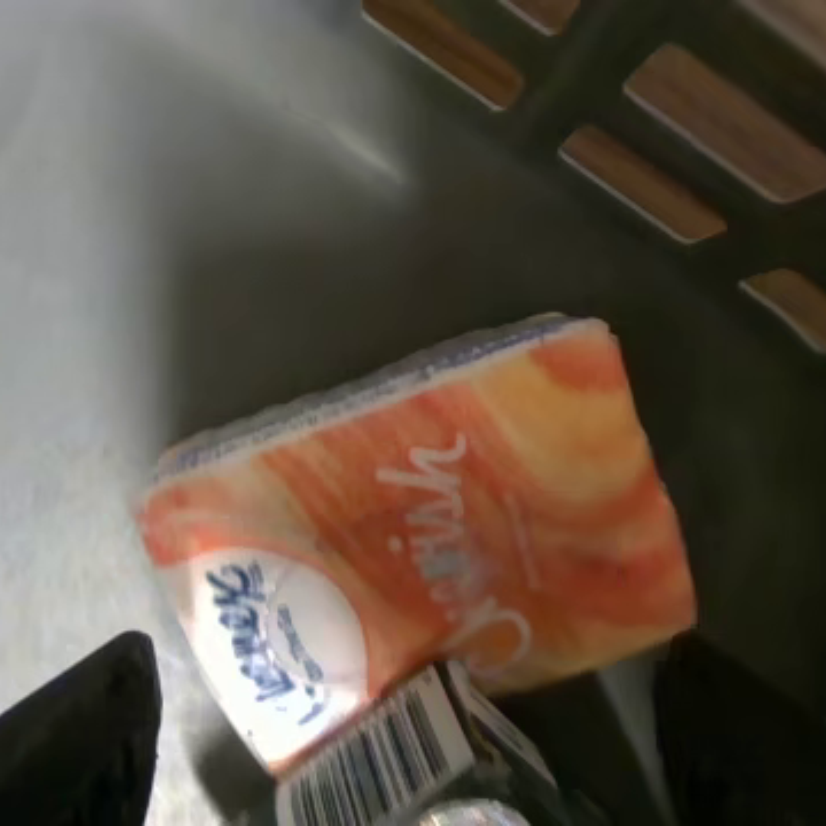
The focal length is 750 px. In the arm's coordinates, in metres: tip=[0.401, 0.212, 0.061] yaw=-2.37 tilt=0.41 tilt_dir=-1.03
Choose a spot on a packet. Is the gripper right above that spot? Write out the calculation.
Packet: pixel (421, 519)
Where the gripper would land: (389, 647)
Gap right in the picture ≈ 0.005 m
Gap up in the picture ≈ 0.019 m
Picture right, in the arm's axes = (cos(yaw), sin(yaw)) = (cos(-2.37), sin(-2.37)) = (-0.717, -0.697)
Picture up, in the arm's axes = (-sin(yaw), cos(yaw)) = (0.697, -0.717)
Move = gap right × picture right + gap up × picture up = 0.005 × (-0.717, -0.697) + 0.019 × (0.697, -0.717) = (0.010, -0.017) m
Goal = tip + move = (0.401, 0.212) + (0.010, -0.017) = (0.411, 0.195) m
Distance to move = √(0.010² + (-0.017)²) = 0.01972 m
Lined up (within 0.02 m)? 0.01972 < 0.02, so yes
